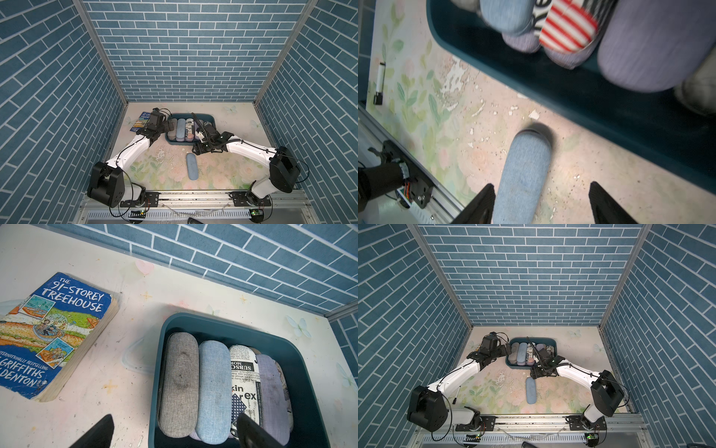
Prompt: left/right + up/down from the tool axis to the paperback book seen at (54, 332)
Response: The move is 206 mm to the left and 7 mm up.

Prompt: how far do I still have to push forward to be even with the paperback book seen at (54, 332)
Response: 136 mm.

